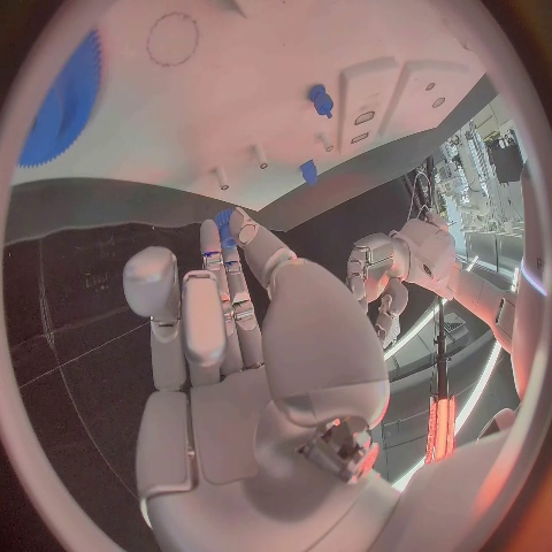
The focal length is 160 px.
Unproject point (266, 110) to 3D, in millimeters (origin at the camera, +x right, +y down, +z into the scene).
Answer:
(-4, -102, 95)

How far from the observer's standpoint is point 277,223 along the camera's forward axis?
51.8cm

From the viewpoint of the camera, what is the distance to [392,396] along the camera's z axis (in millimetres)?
1988

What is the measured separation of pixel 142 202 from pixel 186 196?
5.1 cm

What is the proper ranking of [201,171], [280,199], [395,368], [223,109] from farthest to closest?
[395,368], [280,199], [201,171], [223,109]

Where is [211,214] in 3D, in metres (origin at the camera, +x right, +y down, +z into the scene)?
(-0.096, -0.078, 0.231)

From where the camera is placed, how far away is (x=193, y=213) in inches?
7.88

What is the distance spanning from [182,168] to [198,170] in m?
0.02

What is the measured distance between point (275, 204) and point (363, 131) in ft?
0.70

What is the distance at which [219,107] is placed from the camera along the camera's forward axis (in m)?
0.08

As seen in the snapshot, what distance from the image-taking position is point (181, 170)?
0.11 metres

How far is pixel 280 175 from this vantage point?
207 mm

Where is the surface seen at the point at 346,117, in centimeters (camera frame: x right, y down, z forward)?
(7.4, -12.4, 11.2)

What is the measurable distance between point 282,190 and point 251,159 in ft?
0.40

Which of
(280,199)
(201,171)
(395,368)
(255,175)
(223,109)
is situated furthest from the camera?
(395,368)

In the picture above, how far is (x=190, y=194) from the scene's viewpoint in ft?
0.51

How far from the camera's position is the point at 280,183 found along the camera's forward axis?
0.23m

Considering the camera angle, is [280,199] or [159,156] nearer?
[159,156]

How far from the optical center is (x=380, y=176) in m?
0.39

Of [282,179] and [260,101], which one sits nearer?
[260,101]

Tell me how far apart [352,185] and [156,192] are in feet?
1.58

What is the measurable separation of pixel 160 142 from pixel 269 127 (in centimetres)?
8.9

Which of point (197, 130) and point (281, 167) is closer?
point (197, 130)
